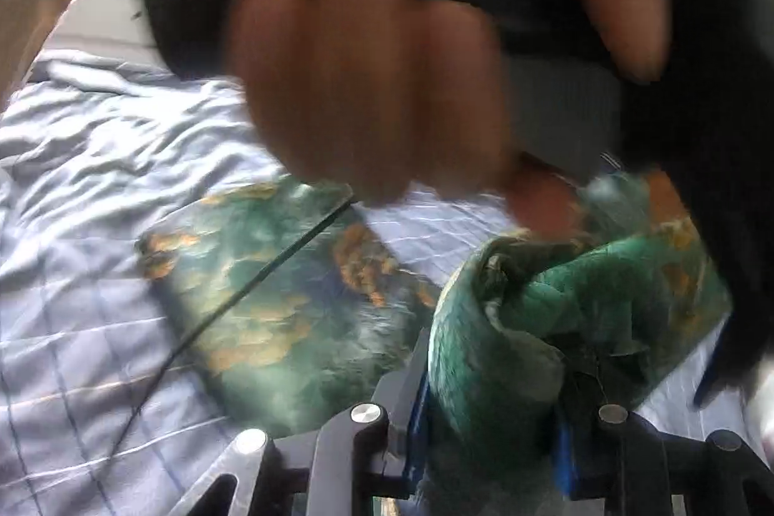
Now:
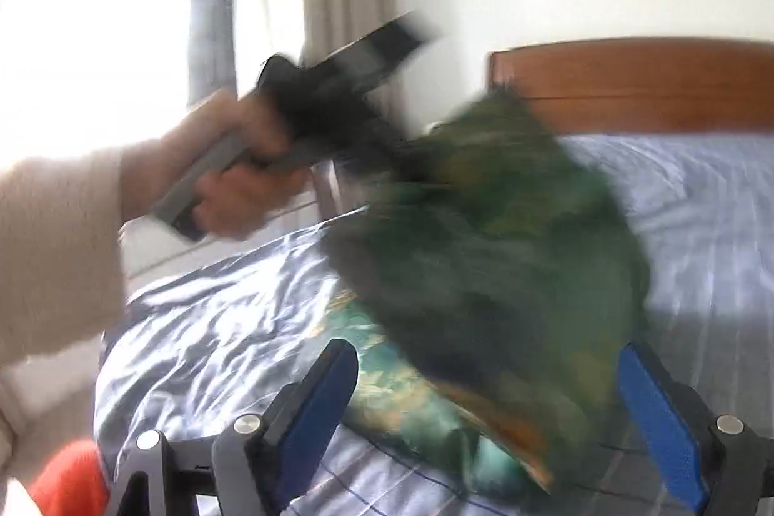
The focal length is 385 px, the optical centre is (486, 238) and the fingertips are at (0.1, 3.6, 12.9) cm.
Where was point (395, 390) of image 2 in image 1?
[248, 329]
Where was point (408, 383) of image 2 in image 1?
[264, 329]
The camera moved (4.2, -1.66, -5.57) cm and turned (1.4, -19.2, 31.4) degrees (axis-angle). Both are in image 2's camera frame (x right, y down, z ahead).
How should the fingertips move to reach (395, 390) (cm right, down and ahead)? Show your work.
In image 1: (248, 329)
Lens distortion: too large to triangulate
Depth ≈ 28.5 cm
Right of the camera ≈ -7.3 cm
Down from the camera ≈ 12.2 cm
From the fingertips = (right, down, depth) - fingertips = (-7.3, 12.2, 28.5) - (0.1, 3.6, 12.9) = (-7.4, 8.6, 15.6) cm
Between the fingers? no
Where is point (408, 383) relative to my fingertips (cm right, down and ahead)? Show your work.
In image 1: (264, 329)
Lens distortion: too large to triangulate
Depth ≈ 28.8 cm
Right of the camera ≈ -6.3 cm
Down from the camera ≈ 11.7 cm
From the fingertips = (right, down, depth) - fingertips = (-6.3, 11.7, 28.8) - (0.1, 3.6, 12.9) = (-6.4, 8.1, 15.9) cm
Between the fingers? no
